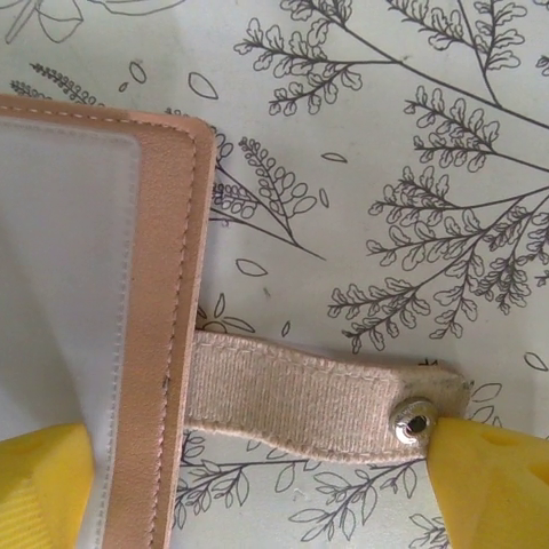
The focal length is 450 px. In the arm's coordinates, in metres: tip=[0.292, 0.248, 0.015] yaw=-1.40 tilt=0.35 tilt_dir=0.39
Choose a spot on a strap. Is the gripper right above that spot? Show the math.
Strap: at (316, 406)
Where the gripper would land: (261, 438)
Gap right in the picture ≈ 0.012 m
Gap up in the picture ≈ 0.008 m
Picture right, in the arm's axes = (cos(yaw), sin(yaw)) = (cos(-1.40), sin(-1.40)) = (0.170, -0.985)
Picture up, in the arm's axes = (-sin(yaw), cos(yaw)) = (0.985, 0.170)
Move = gap right × picture right + gap up × picture up = 0.012 × (0.170, -0.985) + 0.008 × (0.985, 0.170) = (0.010, -0.010) m
Target = tip + move = (0.292, 0.248) + (0.010, -0.010) = (0.302, 0.238) m
Distance to move = √(0.010² + (-0.010)²) = 0.014 m
Lined up (within 0.02 m)? 0.014 < 0.02, so yes
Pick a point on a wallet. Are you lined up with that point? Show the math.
Wallet: at (47, 222)
Where the gripper would land: (261, 438)
Gap right in the picture ≈ -0.042 m
Gap up in the picture ≈ 0.047 m
Picture right, in the arm's axes = (cos(yaw), sin(yaw)) = (cos(-1.40), sin(-1.40)) = (0.170, -0.985)
Picture up, in the arm's axes = (-sin(yaw), cos(yaw)) = (0.985, 0.170)
Move = gap right × picture right + gap up × picture up = -0.042 × (0.170, -0.985) + 0.047 × (0.985, 0.170) = (0.039, 0.049) m
Target = tip + move = (0.292, 0.248) + (0.039, 0.049) = (0.331, 0.297) m
Distance to move = √(0.039² + 0.049²) = 0.063 m
Lined up (within 0.02 m)? 0.063 ≥ 0.02, so no
